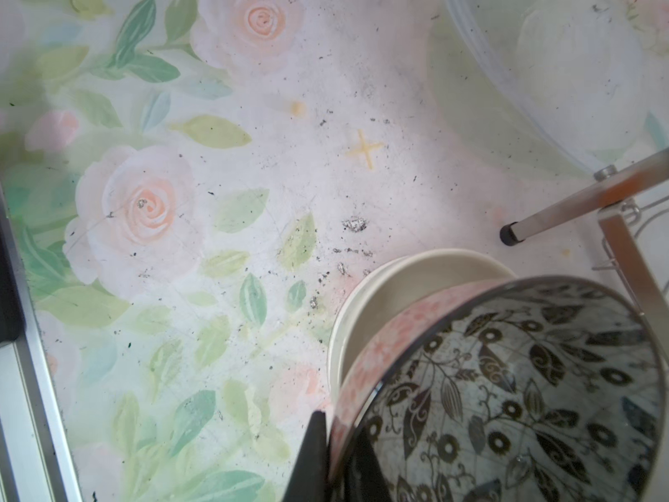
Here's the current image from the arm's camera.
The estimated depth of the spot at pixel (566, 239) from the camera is 23 cm.
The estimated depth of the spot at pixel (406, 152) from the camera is 23 cm.
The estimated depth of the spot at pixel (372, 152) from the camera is 23 cm.
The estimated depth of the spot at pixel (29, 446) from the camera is 19 cm.
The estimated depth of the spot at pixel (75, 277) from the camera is 21 cm.
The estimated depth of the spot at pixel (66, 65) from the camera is 24 cm.
